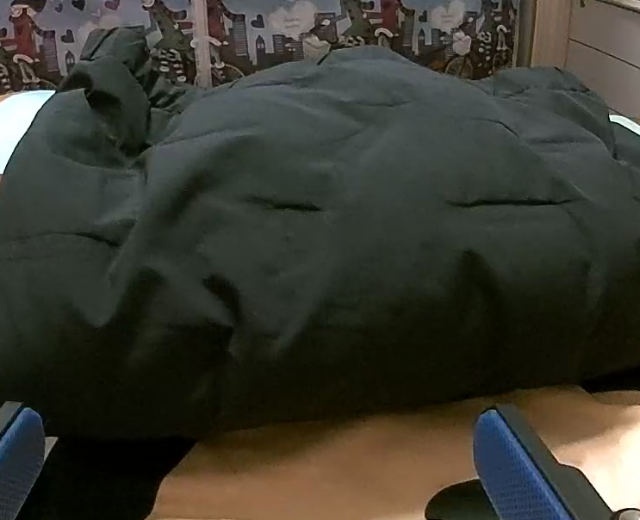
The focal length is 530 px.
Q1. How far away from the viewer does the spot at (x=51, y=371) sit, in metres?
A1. Somewhere near 0.196 metres.

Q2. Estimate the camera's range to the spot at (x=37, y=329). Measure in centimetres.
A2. 19.5 centimetres, roughly.

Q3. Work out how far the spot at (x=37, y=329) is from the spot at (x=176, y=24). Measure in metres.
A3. ~0.872 metres

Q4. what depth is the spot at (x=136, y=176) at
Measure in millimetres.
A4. That's 245 millimetres.

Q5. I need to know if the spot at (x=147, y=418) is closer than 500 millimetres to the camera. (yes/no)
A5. Yes

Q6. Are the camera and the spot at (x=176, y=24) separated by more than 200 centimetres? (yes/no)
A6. No

